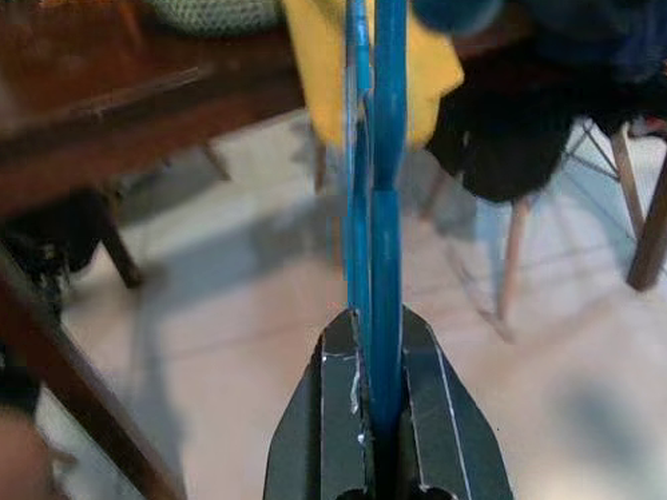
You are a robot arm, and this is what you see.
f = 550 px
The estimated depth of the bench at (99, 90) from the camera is 40.4 centimeters.
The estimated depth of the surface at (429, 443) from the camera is 7.0 centimeters.
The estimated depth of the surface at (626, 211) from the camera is 114.6 centimeters.
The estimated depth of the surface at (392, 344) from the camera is 7.7 centimeters.
